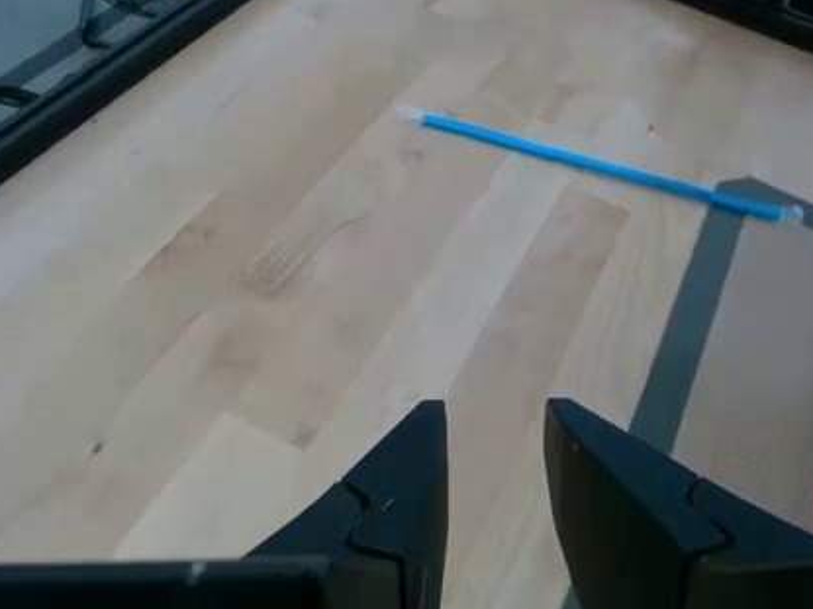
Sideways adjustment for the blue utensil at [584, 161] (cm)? Right 9.6 cm.
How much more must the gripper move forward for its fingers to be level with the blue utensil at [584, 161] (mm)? About 361 mm.
